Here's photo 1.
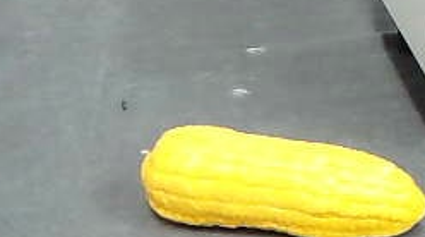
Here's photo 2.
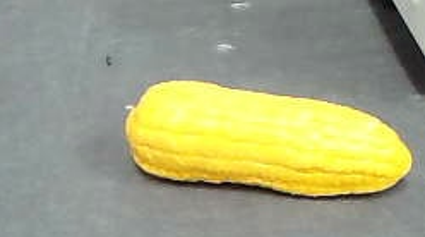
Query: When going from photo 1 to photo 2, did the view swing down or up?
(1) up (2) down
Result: 2
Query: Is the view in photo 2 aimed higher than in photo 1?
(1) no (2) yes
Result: 1
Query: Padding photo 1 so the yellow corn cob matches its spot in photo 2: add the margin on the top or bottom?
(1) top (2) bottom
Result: 2
